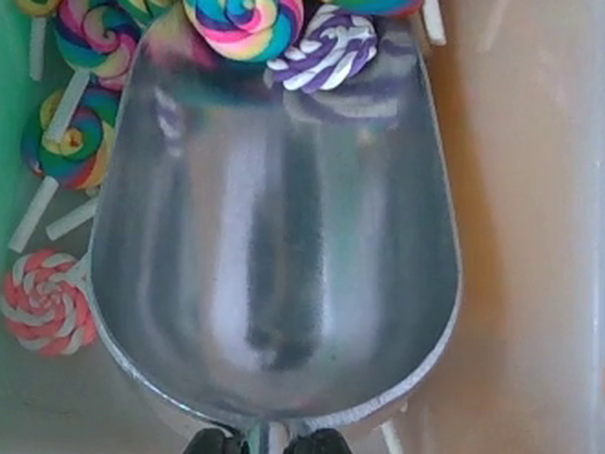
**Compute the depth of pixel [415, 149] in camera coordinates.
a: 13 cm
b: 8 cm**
a: 13 cm

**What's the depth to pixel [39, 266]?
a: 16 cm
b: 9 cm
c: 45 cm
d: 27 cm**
a: 16 cm

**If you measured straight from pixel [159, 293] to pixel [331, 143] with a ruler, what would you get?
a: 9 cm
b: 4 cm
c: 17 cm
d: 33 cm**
b: 4 cm

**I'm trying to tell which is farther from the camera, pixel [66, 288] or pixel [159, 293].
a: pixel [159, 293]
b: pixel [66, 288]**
b: pixel [66, 288]

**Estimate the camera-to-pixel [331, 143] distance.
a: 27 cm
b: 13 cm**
b: 13 cm

